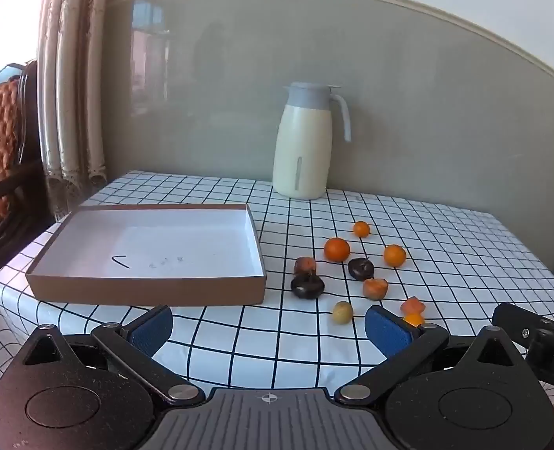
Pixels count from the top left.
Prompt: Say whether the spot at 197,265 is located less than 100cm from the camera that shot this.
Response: Yes.

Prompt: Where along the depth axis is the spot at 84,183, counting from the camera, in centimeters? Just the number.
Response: 71.6

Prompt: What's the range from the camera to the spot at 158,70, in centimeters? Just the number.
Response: 67.3

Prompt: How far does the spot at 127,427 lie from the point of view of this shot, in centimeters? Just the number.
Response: 4.3

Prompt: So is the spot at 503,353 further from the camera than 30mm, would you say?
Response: Yes.

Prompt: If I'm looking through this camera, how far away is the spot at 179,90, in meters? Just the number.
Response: 0.699

